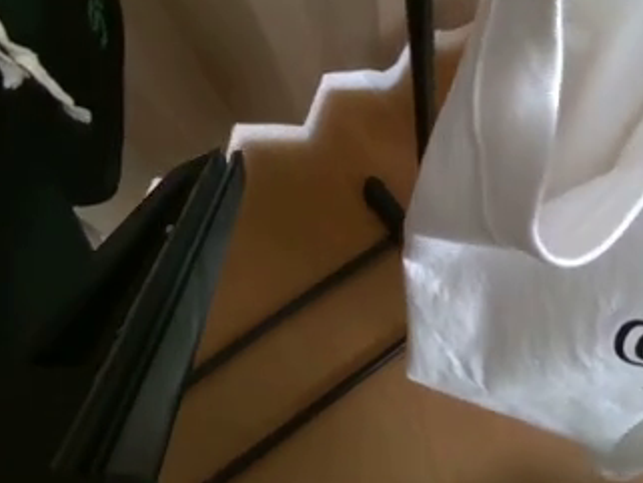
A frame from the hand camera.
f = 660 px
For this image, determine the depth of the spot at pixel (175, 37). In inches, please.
36
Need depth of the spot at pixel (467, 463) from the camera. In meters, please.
1.01
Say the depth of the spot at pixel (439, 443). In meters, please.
1.03
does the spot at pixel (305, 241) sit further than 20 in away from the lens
yes
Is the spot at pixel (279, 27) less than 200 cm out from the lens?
yes
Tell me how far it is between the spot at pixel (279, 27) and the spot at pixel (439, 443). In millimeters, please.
691
